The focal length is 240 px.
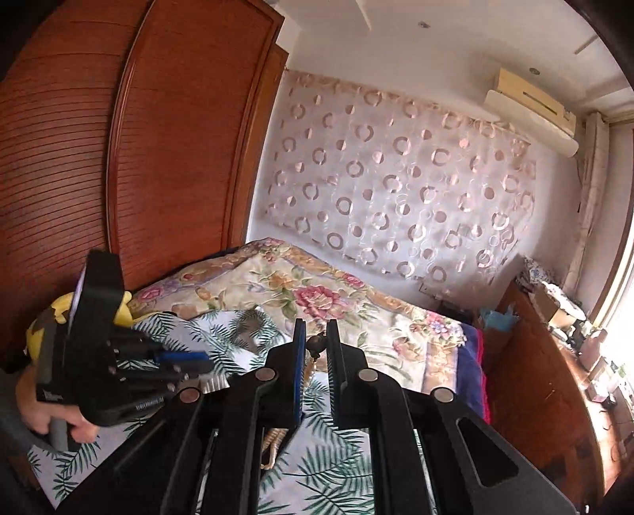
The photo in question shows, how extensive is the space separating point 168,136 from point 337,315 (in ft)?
3.544

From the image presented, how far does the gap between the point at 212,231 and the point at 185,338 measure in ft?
3.096

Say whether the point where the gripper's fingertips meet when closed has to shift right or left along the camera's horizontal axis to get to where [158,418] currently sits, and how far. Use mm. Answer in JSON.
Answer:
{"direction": "left", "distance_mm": 50}

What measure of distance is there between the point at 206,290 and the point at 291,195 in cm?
147.0

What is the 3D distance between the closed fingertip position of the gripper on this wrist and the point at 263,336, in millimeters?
724

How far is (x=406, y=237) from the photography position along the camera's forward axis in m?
1.904

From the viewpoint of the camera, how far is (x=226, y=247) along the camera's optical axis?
1.424 metres

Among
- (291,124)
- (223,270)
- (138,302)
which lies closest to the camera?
(138,302)

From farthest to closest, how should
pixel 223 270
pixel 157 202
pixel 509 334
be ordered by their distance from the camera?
1. pixel 509 334
2. pixel 223 270
3. pixel 157 202

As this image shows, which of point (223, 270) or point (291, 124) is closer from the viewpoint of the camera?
point (223, 270)

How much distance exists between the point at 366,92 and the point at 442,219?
1.217 meters

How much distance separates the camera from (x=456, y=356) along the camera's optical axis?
0.992 metres

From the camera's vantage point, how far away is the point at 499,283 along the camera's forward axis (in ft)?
5.402

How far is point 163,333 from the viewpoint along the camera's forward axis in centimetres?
42.2

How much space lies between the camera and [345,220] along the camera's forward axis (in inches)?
80.98

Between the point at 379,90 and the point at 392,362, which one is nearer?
the point at 392,362

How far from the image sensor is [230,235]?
1.428 meters

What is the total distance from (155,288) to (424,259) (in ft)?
6.201

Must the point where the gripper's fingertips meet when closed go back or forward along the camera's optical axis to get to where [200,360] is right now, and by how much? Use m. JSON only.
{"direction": "forward", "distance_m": 0.086}

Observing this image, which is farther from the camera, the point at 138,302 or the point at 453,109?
the point at 453,109

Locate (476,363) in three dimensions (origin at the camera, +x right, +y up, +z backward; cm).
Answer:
(80.0, -47.8, -95.4)

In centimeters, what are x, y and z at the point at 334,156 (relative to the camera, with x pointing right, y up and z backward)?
(15.6, 93.2, -190.3)

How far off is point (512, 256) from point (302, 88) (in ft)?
7.628

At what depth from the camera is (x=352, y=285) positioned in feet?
4.566

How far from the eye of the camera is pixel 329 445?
311 mm

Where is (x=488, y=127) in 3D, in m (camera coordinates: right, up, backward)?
(1.346, 1.090, -1.307)

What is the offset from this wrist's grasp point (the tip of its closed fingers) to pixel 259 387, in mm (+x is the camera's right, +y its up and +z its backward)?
(-20, -3, 56)
